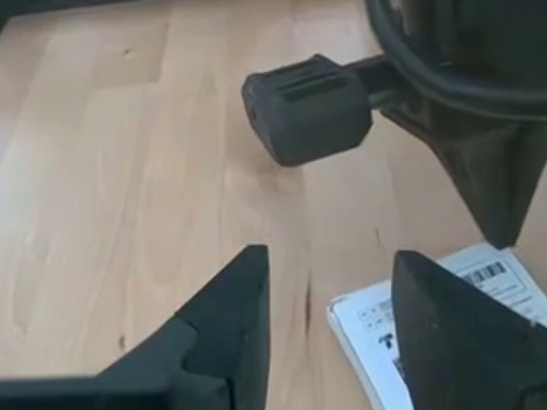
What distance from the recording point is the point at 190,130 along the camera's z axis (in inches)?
13.80

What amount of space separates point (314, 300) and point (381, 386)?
5.2 cm

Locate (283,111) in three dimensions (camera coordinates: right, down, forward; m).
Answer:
(0.003, -0.029, 0.177)

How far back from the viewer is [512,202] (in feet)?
0.76

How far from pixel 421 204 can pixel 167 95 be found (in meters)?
0.18

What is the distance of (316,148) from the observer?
184 millimetres

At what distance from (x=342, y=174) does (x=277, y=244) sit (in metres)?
0.06

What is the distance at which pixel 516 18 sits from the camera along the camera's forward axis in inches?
6.22

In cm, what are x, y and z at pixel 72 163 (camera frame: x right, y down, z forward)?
(-12.0, -2.5, 34.5)

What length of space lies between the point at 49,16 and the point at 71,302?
27.6 centimetres

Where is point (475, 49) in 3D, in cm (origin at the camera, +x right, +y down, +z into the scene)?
(6.3, -4.8, 17.6)

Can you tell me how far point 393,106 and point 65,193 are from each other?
0.21 m

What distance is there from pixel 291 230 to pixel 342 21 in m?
0.18

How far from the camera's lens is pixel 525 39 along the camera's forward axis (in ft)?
0.52

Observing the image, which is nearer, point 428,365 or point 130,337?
point 428,365

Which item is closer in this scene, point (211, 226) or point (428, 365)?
point (428, 365)

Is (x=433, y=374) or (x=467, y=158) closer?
(x=433, y=374)

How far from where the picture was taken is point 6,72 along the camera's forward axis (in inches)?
16.38

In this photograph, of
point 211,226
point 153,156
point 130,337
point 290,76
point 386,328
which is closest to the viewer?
point 290,76

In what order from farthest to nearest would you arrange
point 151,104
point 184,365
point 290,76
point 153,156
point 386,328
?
point 151,104, point 153,156, point 386,328, point 290,76, point 184,365

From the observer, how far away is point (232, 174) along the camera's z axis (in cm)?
32.3

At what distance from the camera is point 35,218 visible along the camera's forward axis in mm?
321

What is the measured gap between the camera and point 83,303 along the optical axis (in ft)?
0.92
